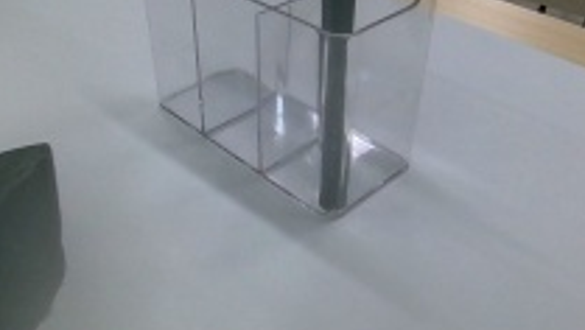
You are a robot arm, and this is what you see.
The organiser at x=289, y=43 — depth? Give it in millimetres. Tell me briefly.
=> Along the camera's viewing axis, the organiser at x=289, y=43 is 218 millimetres out.
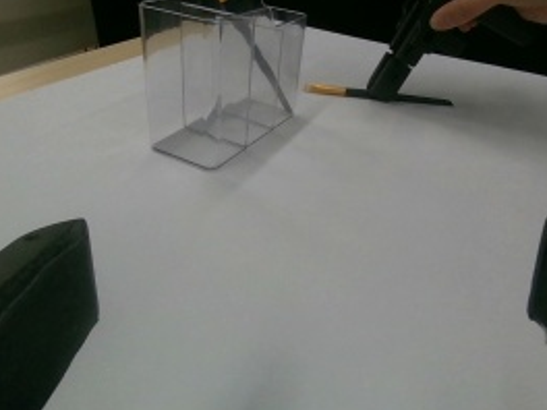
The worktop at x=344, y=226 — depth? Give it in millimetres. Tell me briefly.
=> Along the camera's viewing axis, the worktop at x=344, y=226 is 274 millimetres out.
